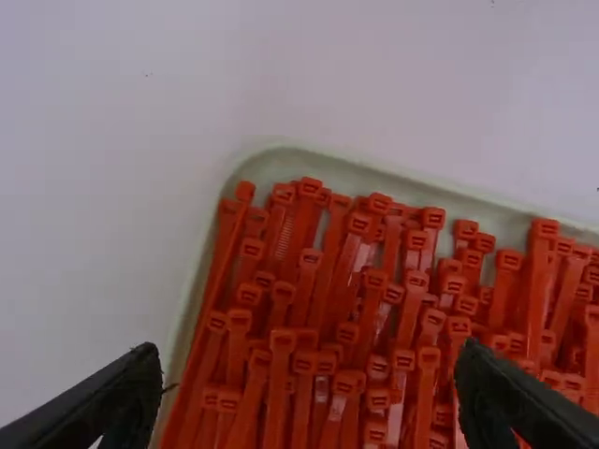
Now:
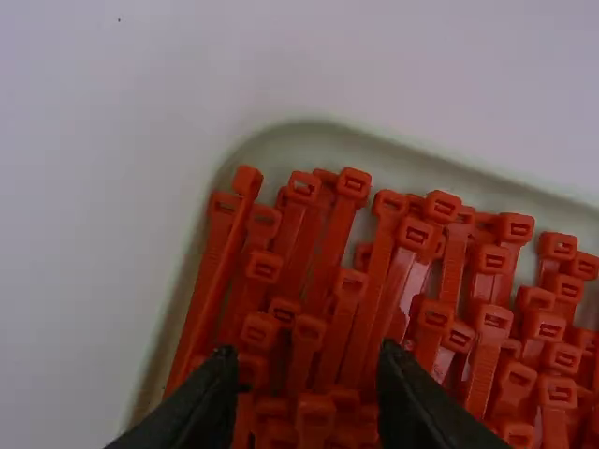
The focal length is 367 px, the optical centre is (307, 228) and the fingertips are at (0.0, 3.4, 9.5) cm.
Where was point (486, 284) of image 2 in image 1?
[414, 257]
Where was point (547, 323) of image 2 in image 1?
[453, 281]
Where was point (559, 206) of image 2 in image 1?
[467, 201]
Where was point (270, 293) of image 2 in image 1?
[258, 267]
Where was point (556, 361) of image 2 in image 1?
[461, 307]
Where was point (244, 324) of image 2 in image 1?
[239, 289]
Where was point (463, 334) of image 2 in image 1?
[396, 291]
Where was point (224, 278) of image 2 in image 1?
[228, 258]
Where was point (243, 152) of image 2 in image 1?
[242, 171]
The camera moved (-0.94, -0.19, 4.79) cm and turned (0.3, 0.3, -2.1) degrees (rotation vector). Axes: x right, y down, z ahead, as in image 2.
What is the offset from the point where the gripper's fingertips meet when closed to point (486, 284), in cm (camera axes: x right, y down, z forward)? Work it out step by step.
In image 1: (414, 257)
Lens distortion: small
Corrected for the turn = (414, 257) rotated by (-0.3, -0.3, 2.1) degrees = (411, 263)
Parallax in x = 411 - 486 = -75 px
Pixels from centre = 411 - 307 = 104 px
Depth = (focal length · move right - pixels from centre · move ahead) / parallax = (367 · (-0.94) - 104 · 4.79) / (-75) = (-344.98 - 498.16) / (-75) = -843.14 / (-75) = 11.2 cm
Right of the camera = (x - centre x) · depth / focal length = (486 - 307) · 11.2 / 367 = 5.5 cm
Down from the camera = (y - centre y) · depth / focal length = (284 - 228) · 11.2 / 367 = 1.7 cm
Offset = (right, down, depth) - fingertips = (5.5, 1.7, 11.2) - (0.0, 3.4, 9.5) = (5.5, -1.7, 1.7) cm
If I closed now, would that point be between the fingertips? no
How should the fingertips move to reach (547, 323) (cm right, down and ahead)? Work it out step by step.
In image 1: (453, 281)
Lens distortion: small
Corrected for the turn = (453, 281) rotated by (-0.3, -0.3, 2.1) degrees = (449, 288)
Parallax in x = 449 - 547 = -98 px
Pixels from centre = 449 - 307 = 142 px
Depth = (focal length · move right - pixels from centre · move ahead) / parallax = (367 · (-0.94) - 142 · 4.79) / (-98) = (-344.98 - 680.18) / (-98) = -1025.16 / (-98) = 10.5 cm
Right of the camera = (x - centre x) · depth / focal length = (547 - 307) · 10.5 / 367 = 6.9 cm
Down from the camera = (y - centre y) · depth / focal length = (323 - 228) · 10.5 / 367 = 2.7 cm
Offset = (right, down, depth) - fingertips = (6.9, 2.7, 10.5) - (0.0, 3.4, 9.5) = (6.9, -0.7, 1.0) cm
If I closed now, would that point be between the fingertips? no
